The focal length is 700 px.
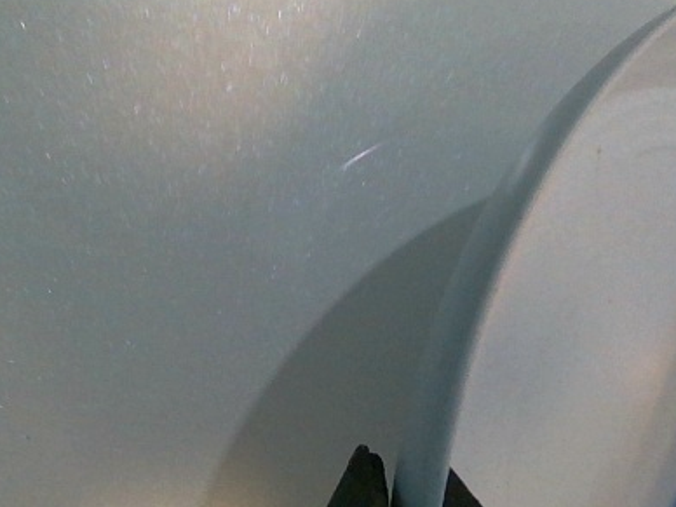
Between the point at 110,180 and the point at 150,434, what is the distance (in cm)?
4.7

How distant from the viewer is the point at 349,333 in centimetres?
13.9

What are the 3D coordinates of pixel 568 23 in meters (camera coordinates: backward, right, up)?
(-0.170, 0.055, 0.054)

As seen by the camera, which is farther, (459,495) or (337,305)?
(337,305)

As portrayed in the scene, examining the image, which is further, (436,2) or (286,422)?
(436,2)

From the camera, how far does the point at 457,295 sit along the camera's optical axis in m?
0.09

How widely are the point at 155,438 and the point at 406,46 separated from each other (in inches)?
3.77

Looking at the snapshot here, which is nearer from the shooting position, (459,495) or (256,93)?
(459,495)

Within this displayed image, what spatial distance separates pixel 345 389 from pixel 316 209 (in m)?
0.04

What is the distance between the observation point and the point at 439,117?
154mm

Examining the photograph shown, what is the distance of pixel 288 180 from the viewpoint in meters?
0.14

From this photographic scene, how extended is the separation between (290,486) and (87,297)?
0.05 m

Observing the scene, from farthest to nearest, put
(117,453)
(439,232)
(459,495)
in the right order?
1. (439,232)
2. (117,453)
3. (459,495)

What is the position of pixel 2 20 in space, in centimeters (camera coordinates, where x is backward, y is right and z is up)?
(-12.4, -5.8, 4.0)

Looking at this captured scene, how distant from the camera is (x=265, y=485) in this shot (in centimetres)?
13.1

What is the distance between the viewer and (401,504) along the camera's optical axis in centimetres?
8.1

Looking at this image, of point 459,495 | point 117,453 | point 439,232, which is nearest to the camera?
point 459,495

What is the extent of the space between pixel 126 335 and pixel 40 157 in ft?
0.11

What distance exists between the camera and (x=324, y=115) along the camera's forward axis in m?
0.14

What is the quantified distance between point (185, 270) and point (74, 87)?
38 millimetres

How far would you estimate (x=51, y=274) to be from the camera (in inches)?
4.81

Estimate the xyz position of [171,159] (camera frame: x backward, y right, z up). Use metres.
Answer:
(-0.132, -0.031, 0.017)

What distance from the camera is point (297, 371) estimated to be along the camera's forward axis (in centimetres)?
13.6
